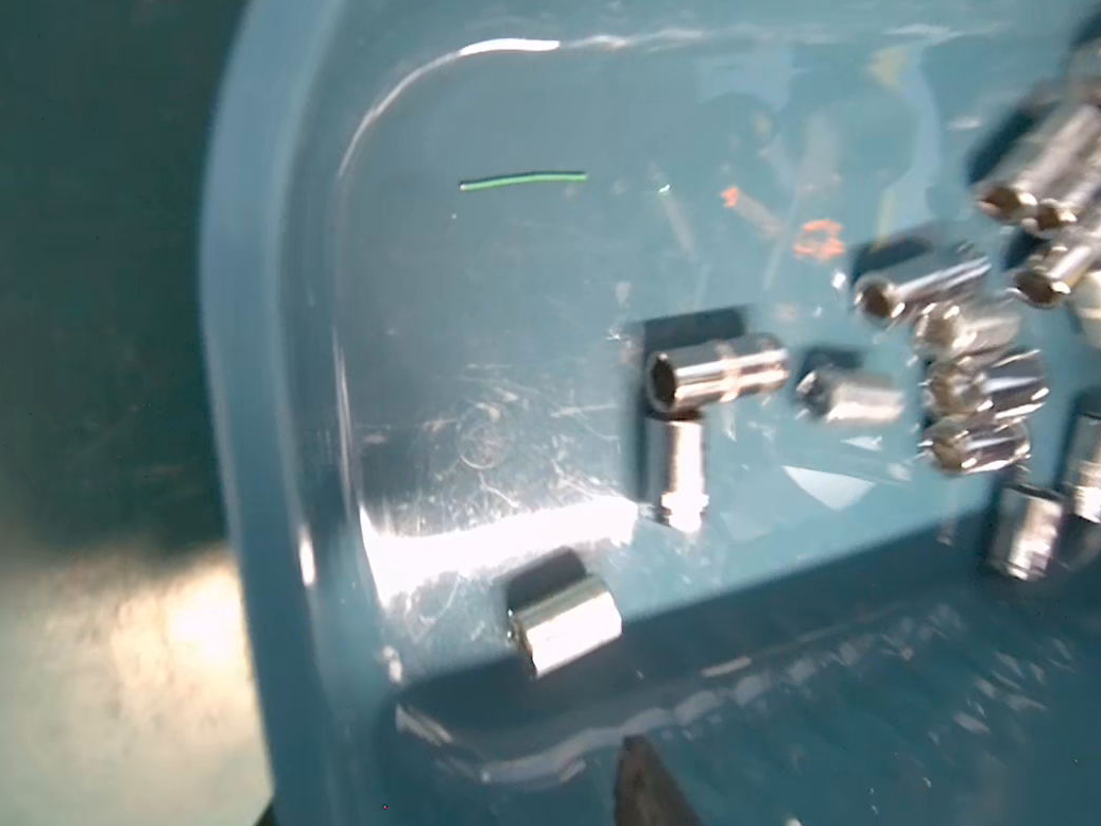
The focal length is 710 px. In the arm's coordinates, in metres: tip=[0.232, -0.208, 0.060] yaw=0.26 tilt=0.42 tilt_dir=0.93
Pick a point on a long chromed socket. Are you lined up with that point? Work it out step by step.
Long chromed socket: at (699, 375)
Spot straight below the gripper: (406, 555)
Offset right in the picture ≈ 0.058 m
Offset up in the picture ≈ 0.029 m
Picture right, in the arm's axes = (cos(yaw), sin(yaw)) = (cos(0.26), sin(0.26)) = (0.966, 0.257)
Picture up, in the arm's axes = (-sin(yaw), cos(yaw)) = (-0.257, 0.966)
Move = offset right × picture right + offset up × picture up = 0.058 × (0.966, 0.257) + 0.029 × (-0.257, 0.966) = (0.049, 0.043) m
Goal = tip + move = (0.232, -0.208) + (0.049, 0.043) = (0.281, -0.165) m
Distance to move = √(0.049² + 0.043²) = 0.065 m
Lined up (within 0.02 m)? 0.065 ≥ 0.02, so no
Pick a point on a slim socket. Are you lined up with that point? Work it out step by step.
Slim socket: at (1096, 432)
Spot straight below the gripper: (406, 555)
Offset right in the picture ≈ 0.189 m
Offset up in the picture ≈ 0.000 m
Picture right, in the arm's axes = (cos(yaw), sin(yaw)) = (cos(0.26), sin(0.26)) = (0.966, 0.257)
Picture up, in the arm's axes = (-sin(yaw), cos(yaw)) = (-0.257, 0.966)
Move = offset right × picture right + offset up × picture up = 0.189 × (0.966, 0.257) + 0.000 × (-0.257, 0.966) = (0.183, 0.049) m
Goal = tip + move = (0.232, -0.208) + (0.183, 0.049) = (0.415, -0.159) m
Distance to move = √(0.183² + 0.049²) = 0.189 m
Lined up (within 0.02 m)? 0.189 ≥ 0.02, so no
